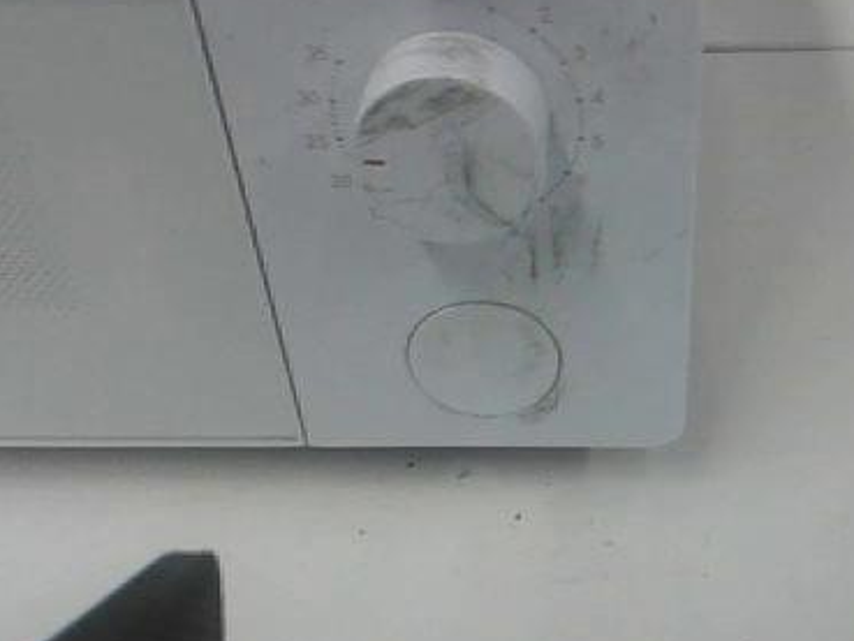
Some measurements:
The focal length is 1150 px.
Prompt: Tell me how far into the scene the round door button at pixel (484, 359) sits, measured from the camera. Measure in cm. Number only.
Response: 26.4

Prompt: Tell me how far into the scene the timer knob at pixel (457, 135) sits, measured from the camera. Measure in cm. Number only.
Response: 20.9

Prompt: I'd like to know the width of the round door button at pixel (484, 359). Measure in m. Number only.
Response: 0.036

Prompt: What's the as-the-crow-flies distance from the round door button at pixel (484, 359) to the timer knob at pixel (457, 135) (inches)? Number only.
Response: 2.7

